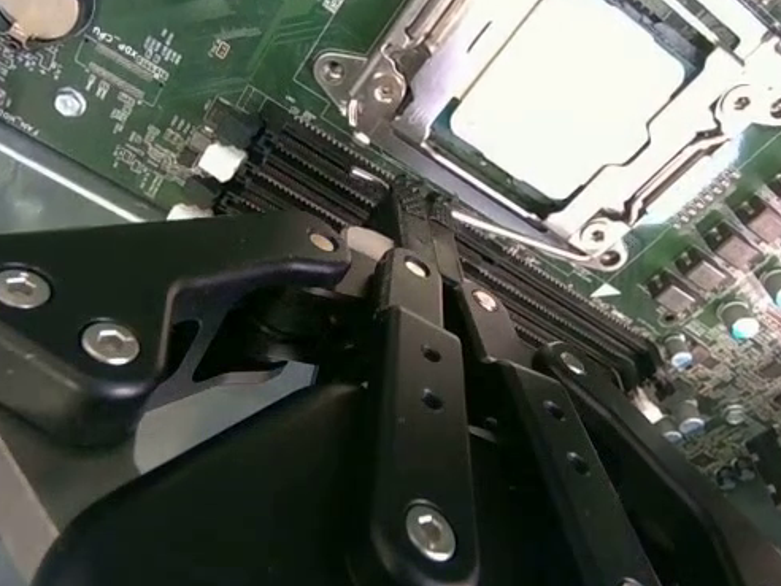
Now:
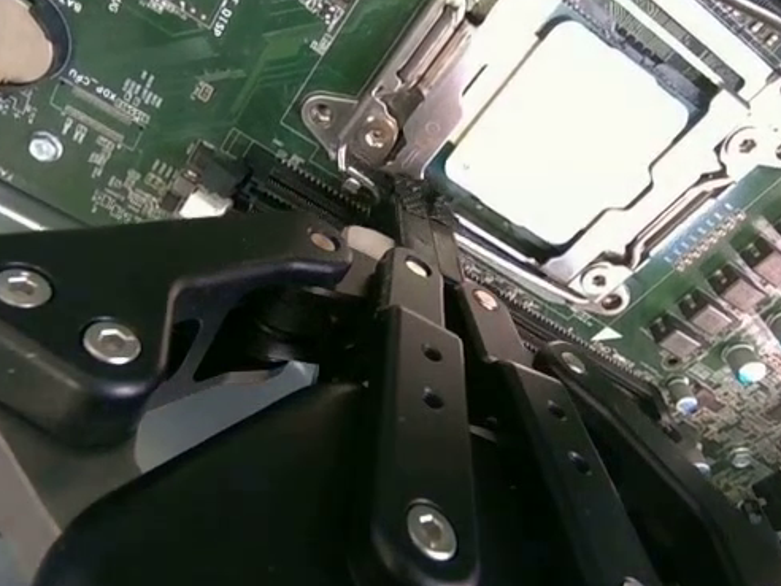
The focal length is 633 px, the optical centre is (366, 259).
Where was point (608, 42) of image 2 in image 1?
[608, 0]
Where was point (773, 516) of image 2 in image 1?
[765, 471]
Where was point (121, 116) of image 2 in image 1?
[142, 73]
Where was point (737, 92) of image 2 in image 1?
[732, 50]
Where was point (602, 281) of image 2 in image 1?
[601, 237]
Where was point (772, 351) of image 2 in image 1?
[765, 309]
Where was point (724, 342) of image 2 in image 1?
[719, 299]
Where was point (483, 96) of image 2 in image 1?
[487, 52]
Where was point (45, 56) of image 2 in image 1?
[71, 13]
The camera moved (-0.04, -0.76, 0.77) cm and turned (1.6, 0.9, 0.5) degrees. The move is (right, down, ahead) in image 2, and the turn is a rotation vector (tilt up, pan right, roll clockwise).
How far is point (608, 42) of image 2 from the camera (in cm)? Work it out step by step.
Match in image 1: (608, 0)
Lens distortion: small
Without the rotation = (608, 0) rotated by (-1.6, -0.9, -0.5) degrees = (592, 20)
Shift in y = 20 − 42 = -22 px
Pixels from centre = 20 − 259 = -239 px
Depth = (focal length × move down − pixels from centre × move ahead) / shift = (633 × (-0.76) − (-239) × 0.77) / (-22) = (-481.08 − (-184.03)) / (-22) = -297.05 / (-22) = 13.5 cm
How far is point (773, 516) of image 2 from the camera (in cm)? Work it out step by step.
Match in image 1: (765, 471)
Lens distortion: small
Without the rotation = (765, 471) rotated by (-1.6, -0.9, -0.5) degrees = (757, 485)
Shift in y = 485 − 516 = -31 px
Pixels from centre = 485 − 259 = 226 px
Depth = (focal length × move down − pixels from centre × move ahead) / shift = (633 × (-0.76) − 226 × 0.77) / (-31) = (-481.08 − 174.02) / (-31) = -655.1 / (-31) = 21.1 cm
